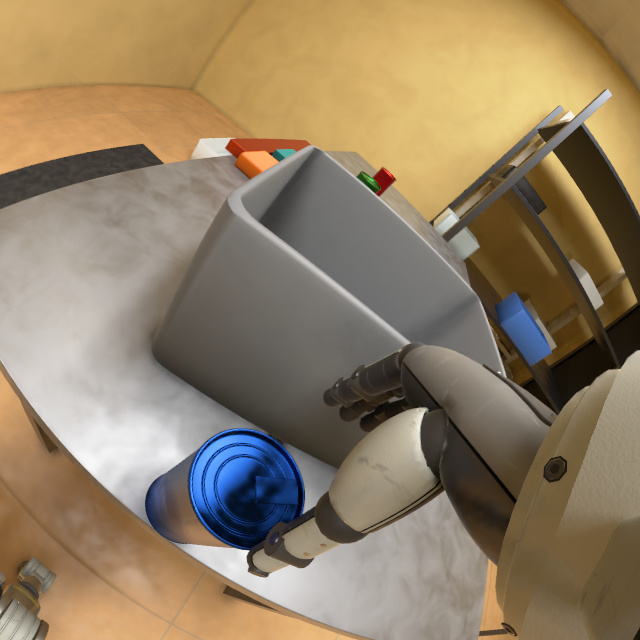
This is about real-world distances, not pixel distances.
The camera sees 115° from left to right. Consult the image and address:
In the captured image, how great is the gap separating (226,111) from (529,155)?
310.0cm

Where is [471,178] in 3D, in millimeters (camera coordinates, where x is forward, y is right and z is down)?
(2468, 1373, -1283)

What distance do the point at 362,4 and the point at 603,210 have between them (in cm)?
280.3

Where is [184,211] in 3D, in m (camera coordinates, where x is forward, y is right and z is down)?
(0.411, -0.195, -0.156)

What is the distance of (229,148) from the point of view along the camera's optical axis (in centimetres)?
60.2

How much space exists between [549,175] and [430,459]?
126.96 inches

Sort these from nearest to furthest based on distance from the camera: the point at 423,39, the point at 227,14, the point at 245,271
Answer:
the point at 245,271 → the point at 423,39 → the point at 227,14

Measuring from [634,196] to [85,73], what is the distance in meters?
5.065

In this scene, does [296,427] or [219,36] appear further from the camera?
[219,36]

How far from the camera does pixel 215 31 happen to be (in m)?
2.245

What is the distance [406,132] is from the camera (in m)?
2.470

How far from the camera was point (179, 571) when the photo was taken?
68.5cm

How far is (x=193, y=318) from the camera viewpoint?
0.219m

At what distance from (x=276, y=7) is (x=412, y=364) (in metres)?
3.809

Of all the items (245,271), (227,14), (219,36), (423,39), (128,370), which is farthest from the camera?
(219,36)

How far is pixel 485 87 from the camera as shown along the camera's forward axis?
199.7 cm

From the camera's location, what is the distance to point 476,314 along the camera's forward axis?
0.421m

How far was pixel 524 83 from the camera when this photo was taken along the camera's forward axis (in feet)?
6.008

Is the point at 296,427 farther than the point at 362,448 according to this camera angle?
Yes

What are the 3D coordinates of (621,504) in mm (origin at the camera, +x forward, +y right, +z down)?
(19, 33, 20)

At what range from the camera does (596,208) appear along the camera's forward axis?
1.880 metres

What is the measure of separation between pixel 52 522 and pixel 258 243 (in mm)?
1002

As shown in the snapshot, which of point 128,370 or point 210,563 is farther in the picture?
point 128,370
